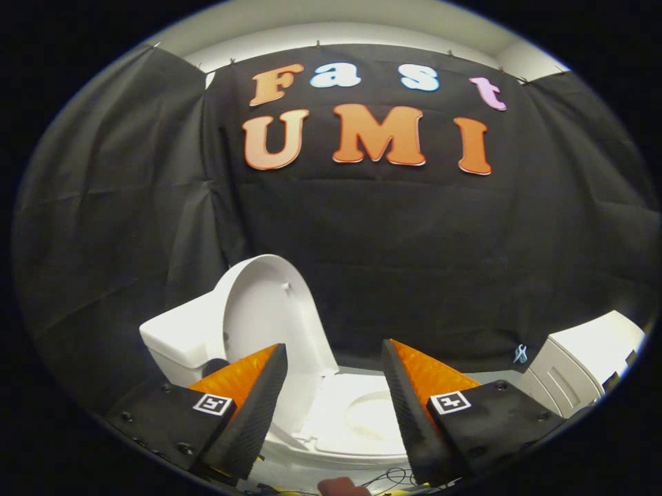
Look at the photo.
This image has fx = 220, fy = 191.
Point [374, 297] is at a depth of 1.08 m.
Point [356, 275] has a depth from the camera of 1.07 m.
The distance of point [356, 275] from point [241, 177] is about 0.83 m.
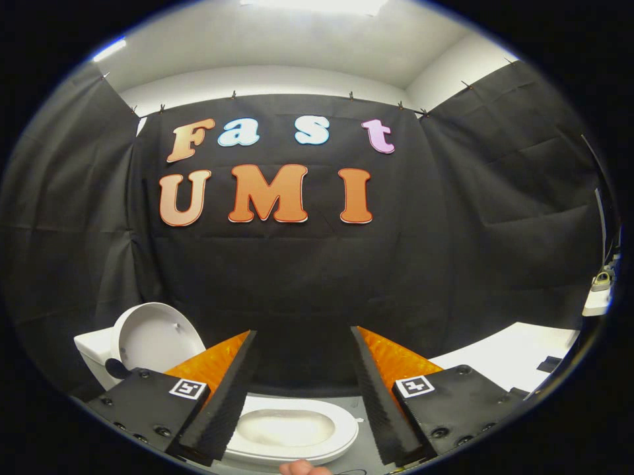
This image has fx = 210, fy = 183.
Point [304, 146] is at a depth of 1.11 m.
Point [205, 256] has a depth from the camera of 1.02 m.
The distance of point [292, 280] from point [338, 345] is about 0.52 m.
